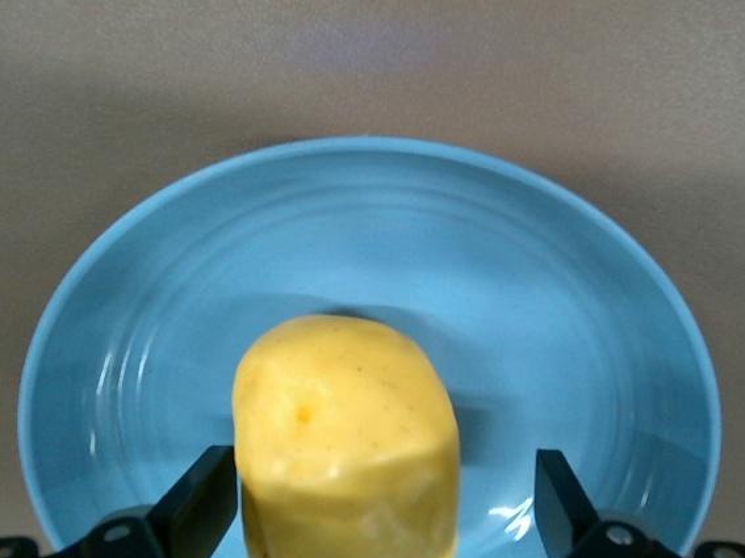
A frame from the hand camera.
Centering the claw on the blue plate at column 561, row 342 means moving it 2 in to the right and 2 in up.
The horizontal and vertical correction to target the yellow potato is 0 in to the left and 1 in up.
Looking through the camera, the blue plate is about 6 in away.
